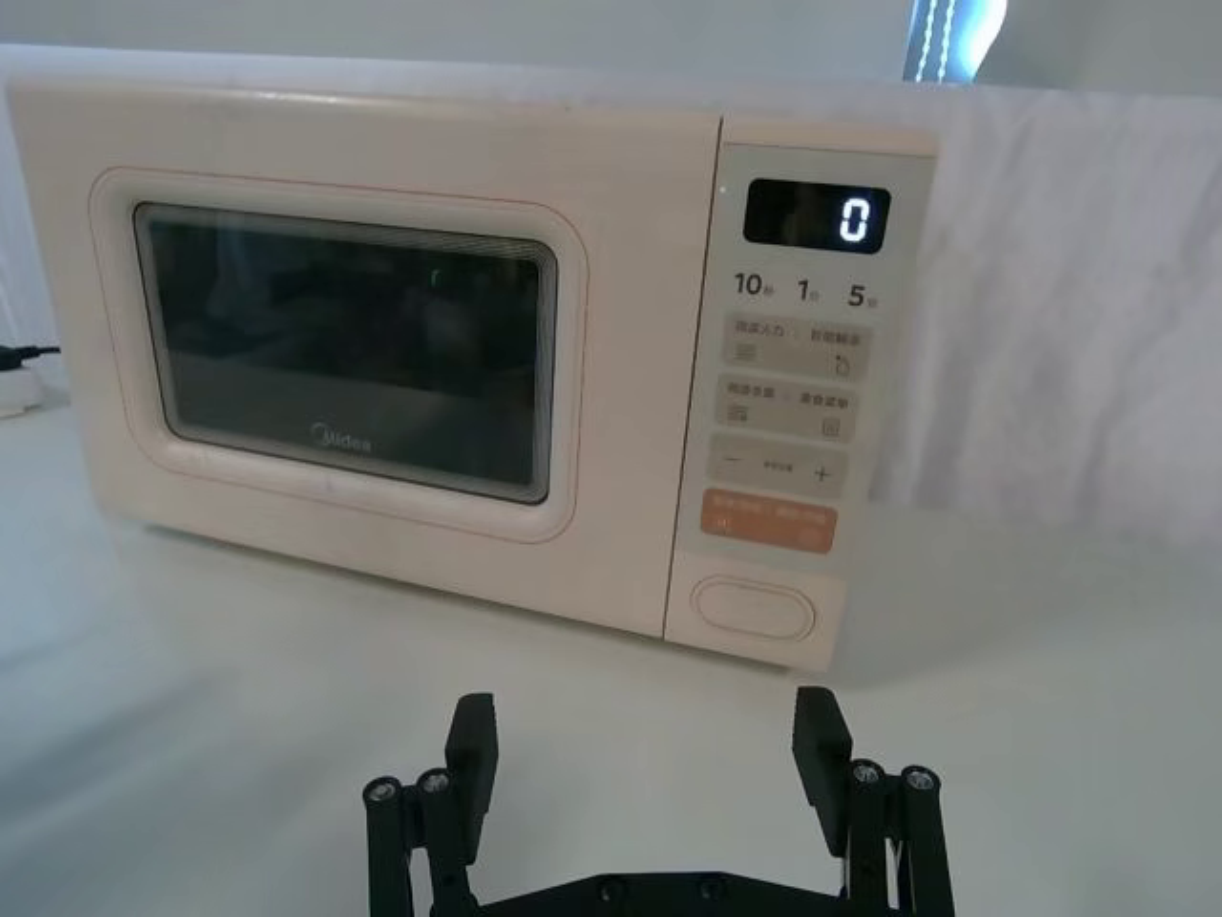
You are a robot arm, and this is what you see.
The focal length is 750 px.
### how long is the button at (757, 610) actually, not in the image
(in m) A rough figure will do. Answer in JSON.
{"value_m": 0.06}

